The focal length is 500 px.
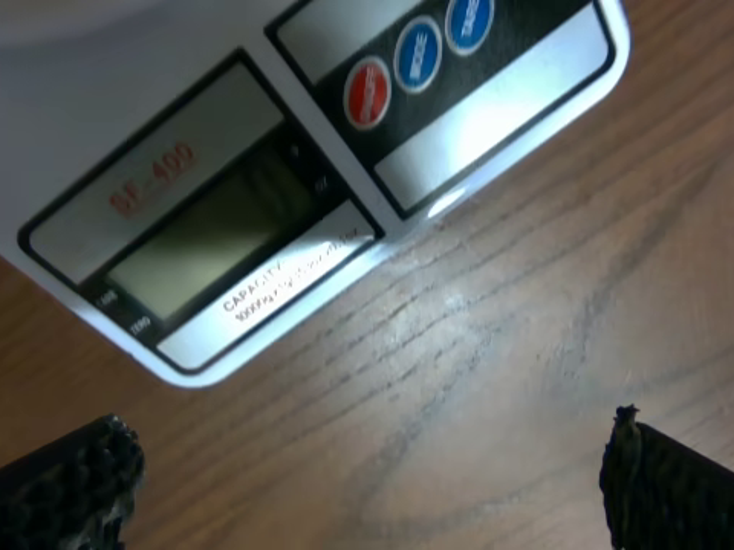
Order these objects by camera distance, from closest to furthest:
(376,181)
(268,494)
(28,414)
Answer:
(376,181)
(28,414)
(268,494)

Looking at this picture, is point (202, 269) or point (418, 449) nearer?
point (202, 269)

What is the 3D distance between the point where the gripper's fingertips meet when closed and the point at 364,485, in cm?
9.4

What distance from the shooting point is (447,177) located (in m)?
0.128

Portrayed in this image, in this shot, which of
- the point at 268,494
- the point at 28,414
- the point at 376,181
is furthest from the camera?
the point at 268,494

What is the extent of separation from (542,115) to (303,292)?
0.077 metres

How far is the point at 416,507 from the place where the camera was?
18.6cm

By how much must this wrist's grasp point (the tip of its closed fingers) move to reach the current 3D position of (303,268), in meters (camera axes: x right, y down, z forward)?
(-0.017, -0.036, 0.035)

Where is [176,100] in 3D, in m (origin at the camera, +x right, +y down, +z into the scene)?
(-0.041, -0.038, 0.107)

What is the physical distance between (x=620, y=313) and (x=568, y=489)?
0.249ft

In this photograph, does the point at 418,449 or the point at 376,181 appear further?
the point at 418,449

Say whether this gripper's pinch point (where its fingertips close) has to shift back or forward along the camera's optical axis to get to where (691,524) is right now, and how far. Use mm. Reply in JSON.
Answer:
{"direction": "back", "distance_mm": 22}

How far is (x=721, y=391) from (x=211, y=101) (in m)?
0.204

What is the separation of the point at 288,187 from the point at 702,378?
16.8 cm

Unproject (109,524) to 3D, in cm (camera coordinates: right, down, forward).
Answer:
(-4.7, 4.5, 9.0)

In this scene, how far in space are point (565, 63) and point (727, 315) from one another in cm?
11.7

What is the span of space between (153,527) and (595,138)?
19.4cm

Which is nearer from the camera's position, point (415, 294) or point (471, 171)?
point (471, 171)

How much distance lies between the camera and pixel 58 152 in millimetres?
107

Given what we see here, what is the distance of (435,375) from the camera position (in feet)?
0.547

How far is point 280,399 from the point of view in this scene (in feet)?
0.532

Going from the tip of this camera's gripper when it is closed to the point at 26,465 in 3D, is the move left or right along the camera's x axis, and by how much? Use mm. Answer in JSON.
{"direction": "left", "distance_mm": 50}

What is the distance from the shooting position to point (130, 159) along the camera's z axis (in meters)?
0.111

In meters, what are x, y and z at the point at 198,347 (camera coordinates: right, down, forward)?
(-0.045, 0.019, 0.134)

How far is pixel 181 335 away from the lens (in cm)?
13.1

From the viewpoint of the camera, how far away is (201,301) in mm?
128

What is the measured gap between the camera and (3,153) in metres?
0.106
